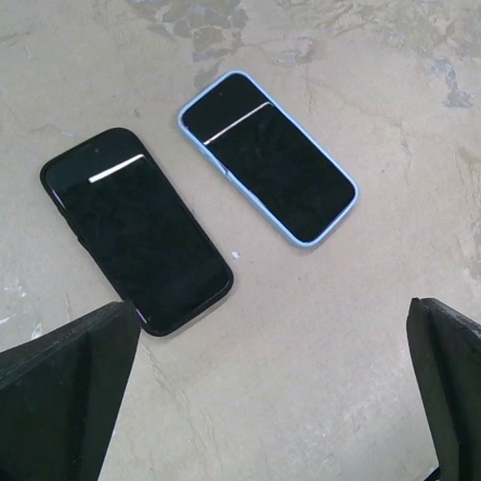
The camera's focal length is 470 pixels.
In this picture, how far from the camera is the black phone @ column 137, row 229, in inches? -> 13.3 inches
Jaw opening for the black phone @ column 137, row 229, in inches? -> 2.9 inches
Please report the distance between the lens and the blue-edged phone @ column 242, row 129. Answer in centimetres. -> 37.6 centimetres
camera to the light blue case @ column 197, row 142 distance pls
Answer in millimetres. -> 364 millimetres
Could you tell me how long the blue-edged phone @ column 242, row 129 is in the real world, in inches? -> 6.0 inches
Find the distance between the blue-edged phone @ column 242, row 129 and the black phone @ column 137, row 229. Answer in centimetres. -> 11.5 centimetres
